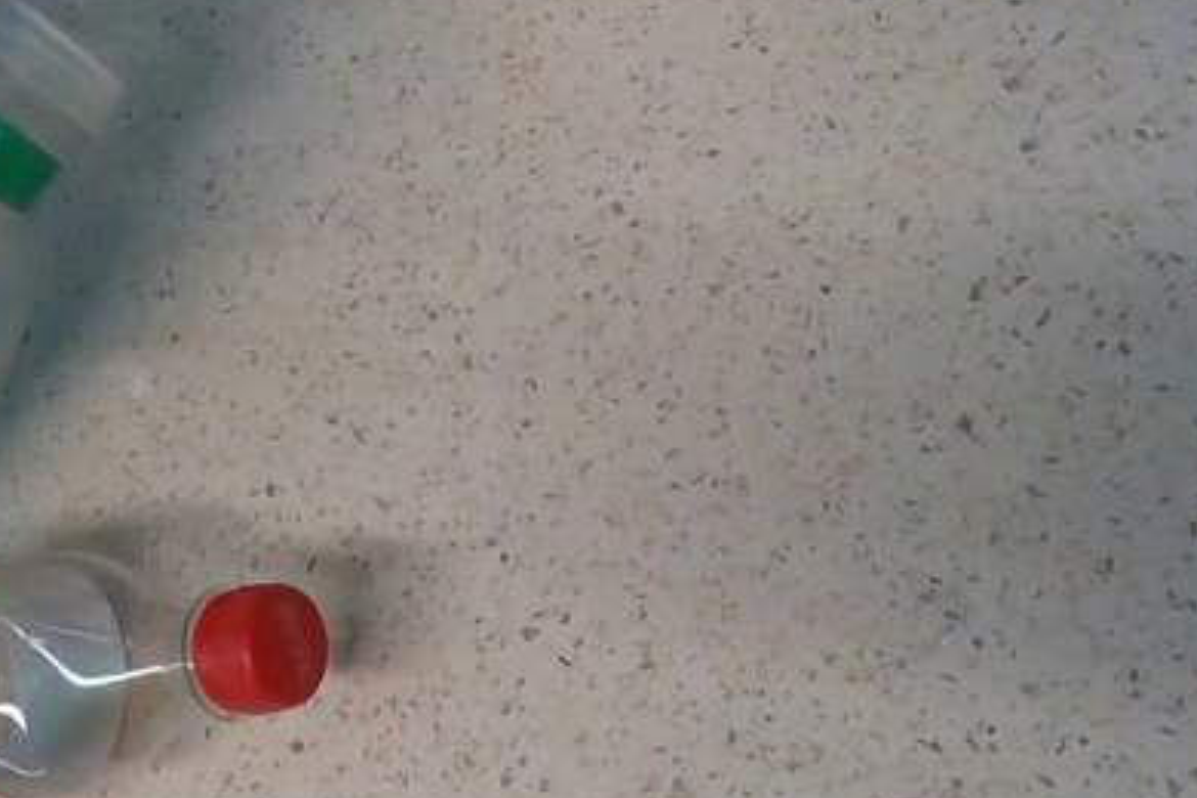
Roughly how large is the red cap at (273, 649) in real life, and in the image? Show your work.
True span ≈ 3.0 cm
Opposite edges: (191, 649), (326, 649)
Span in pixels = 326 - 191 = 135 px
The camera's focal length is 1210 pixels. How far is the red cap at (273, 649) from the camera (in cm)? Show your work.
Depth = focal length * true span / span in pixels = 1210 * 3.0 / 135 = 26.9 cm
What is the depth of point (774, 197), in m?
0.294
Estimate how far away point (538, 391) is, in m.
0.308
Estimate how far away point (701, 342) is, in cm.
29.1
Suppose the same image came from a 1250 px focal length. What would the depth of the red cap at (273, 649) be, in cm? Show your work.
Depth = focal length * true span / span in pixels = 1250 * 3.0 / 135 = 27.8 cm
